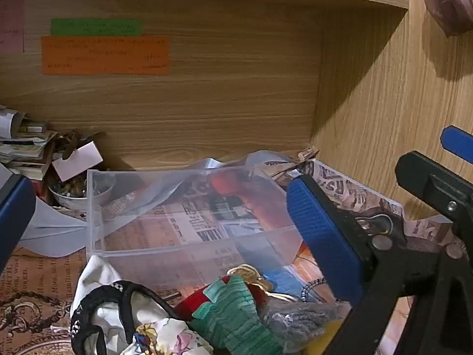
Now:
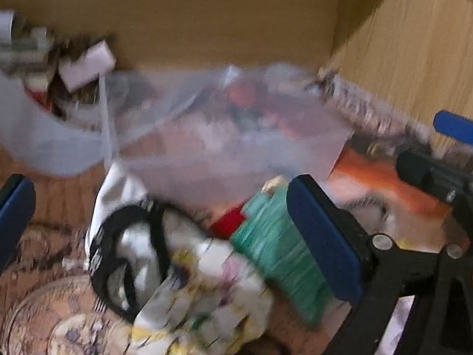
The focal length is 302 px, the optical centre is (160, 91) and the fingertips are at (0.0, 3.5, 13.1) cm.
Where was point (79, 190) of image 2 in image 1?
[68, 269]
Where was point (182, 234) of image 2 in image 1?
[148, 312]
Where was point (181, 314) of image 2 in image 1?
out of view
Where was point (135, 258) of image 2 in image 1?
[108, 327]
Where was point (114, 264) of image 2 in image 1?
[90, 331]
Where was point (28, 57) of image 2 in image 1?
[26, 151]
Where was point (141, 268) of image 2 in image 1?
[112, 335]
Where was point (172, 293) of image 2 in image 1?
out of view
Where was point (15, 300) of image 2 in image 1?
[10, 353]
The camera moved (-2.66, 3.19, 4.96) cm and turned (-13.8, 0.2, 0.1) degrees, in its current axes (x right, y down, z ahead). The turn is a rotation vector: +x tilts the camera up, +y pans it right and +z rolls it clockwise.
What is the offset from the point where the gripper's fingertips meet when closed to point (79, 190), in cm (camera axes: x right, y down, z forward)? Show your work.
Same point in image 1: (68, 269)
Lens distortion: too large to triangulate
Depth by eye: about 29.0 cm
Right of the camera: about -8.3 cm
Down from the camera: about 10.1 cm
Offset = (right, down, depth) - fingertips = (-8.3, 10.1, 29.0) - (0.0, 3.5, 13.1) = (-8.3, 6.6, 15.9) cm
Between the fingers? no
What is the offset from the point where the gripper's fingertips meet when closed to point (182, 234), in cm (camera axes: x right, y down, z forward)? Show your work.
Same point in image 1: (148, 312)
Lens distortion: too large to triangulate
Depth by eye: about 19.2 cm
Right of the camera: about 1.5 cm
Down from the camera: about 9.9 cm
Offset = (right, down, depth) - fingertips = (1.5, 9.9, 19.2) - (0.0, 3.5, 13.1) = (1.5, 6.4, 6.1) cm
Between the fingers? no
